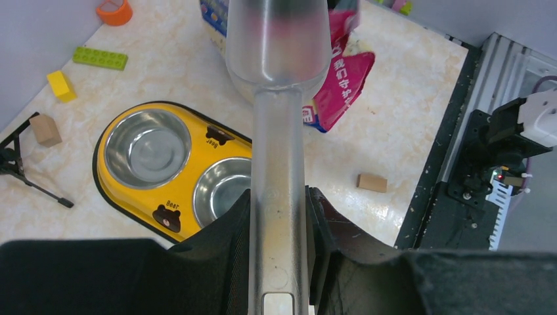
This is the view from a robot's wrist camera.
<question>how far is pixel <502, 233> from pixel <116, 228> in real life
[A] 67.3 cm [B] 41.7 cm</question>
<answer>[A]</answer>
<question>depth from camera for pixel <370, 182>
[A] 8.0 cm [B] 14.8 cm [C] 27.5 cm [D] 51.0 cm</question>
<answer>[D]</answer>
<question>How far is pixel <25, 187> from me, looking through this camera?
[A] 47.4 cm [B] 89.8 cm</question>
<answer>[A]</answer>
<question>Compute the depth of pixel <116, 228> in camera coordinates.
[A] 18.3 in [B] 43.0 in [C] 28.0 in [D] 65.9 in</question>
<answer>[A]</answer>
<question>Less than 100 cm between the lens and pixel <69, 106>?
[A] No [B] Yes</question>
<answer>[B]</answer>
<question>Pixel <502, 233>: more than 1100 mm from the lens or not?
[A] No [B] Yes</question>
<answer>[A]</answer>
